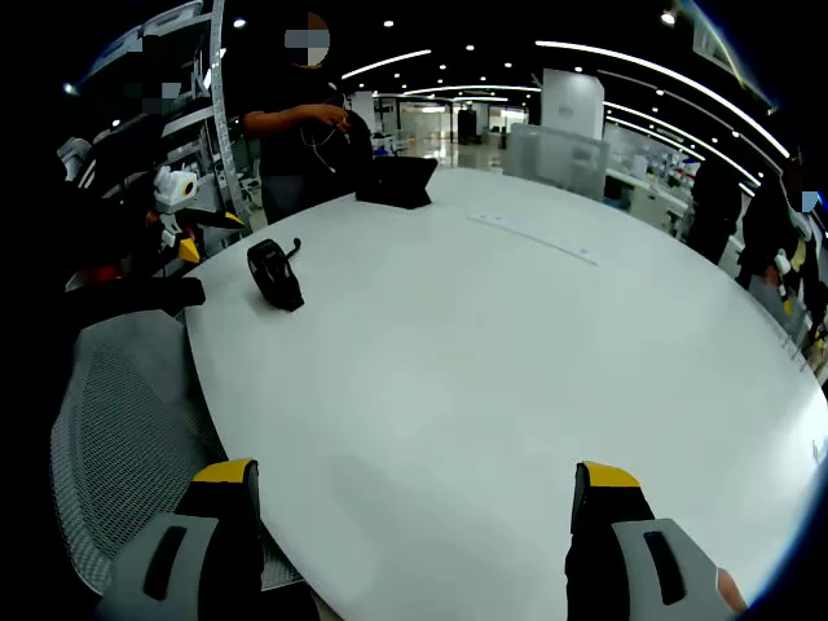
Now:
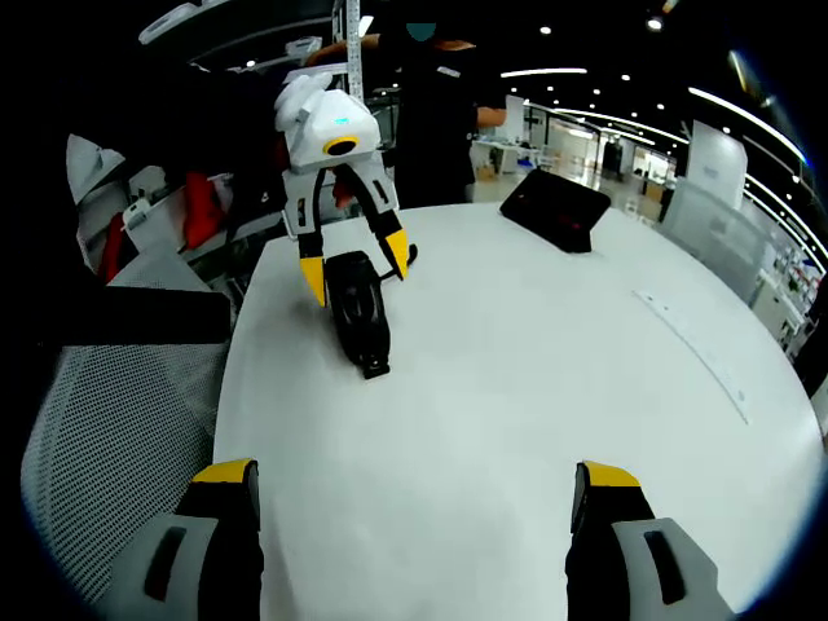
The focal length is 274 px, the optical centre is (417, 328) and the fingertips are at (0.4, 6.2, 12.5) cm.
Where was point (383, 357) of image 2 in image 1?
[297, 296]
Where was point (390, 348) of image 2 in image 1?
[300, 294]
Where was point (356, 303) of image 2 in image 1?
[274, 264]
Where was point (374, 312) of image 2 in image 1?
[285, 272]
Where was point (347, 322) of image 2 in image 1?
[270, 279]
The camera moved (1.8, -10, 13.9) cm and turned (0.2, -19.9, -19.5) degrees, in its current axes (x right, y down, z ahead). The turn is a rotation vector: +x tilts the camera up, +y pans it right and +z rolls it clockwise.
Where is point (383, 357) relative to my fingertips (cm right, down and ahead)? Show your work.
In image 1: (297, 296)
Lens distortion: too large to triangulate
Estimated depth ~ 24.1 cm
Right of the camera = (x - centre x) * depth / focal length = (383 - 417) * 24.1 / 274 = -3.0 cm
Down from the camera = (y - centre y) * depth / focal length = (357 - 328) * 24.1 / 274 = 2.6 cm
From the fingertips = (right, down, depth) - fingertips = (-3.0, 2.6, 24.1) - (0.4, 6.2, 12.5) = (-3.4, -3.6, 11.6) cm
Between the fingers? no
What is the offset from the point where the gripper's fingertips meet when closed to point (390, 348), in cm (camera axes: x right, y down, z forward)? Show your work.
In image 1: (300, 294)
Lens distortion: too large to triangulate
Estimated depth ~ 26.7 cm
Right of the camera = (x - centre x) * depth / focal length = (390 - 417) * 26.7 / 274 = -2.6 cm
Down from the camera = (y - centre y) * depth / focal length = (348 - 328) * 26.7 / 274 = 1.9 cm
From the fingertips = (right, down, depth) - fingertips = (-2.6, 1.9, 26.7) - (0.4, 6.2, 12.5) = (-3.0, -4.3, 14.2) cm
Between the fingers? no
